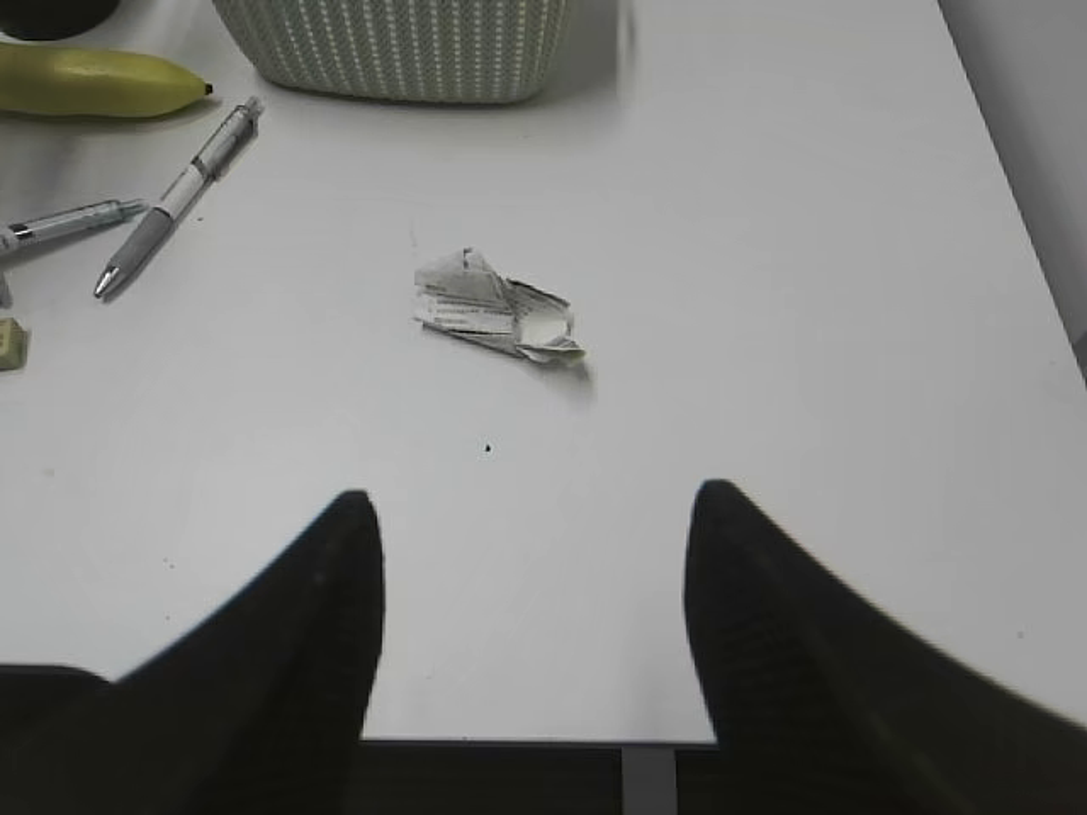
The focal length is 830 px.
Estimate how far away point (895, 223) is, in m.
0.44
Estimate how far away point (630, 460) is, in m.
0.36
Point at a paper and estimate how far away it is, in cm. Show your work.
Position in the image: (495, 309)
Endpoints: (416, 277), (573, 329)
Size in the image = √((573 − 416)² + (329 − 277)²) = 165 px
True size ≈ 7.8 cm
Distance = focal length × true size / size in the image = 830 × 7.8 / 165 = 39.2 cm
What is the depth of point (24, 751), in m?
0.06
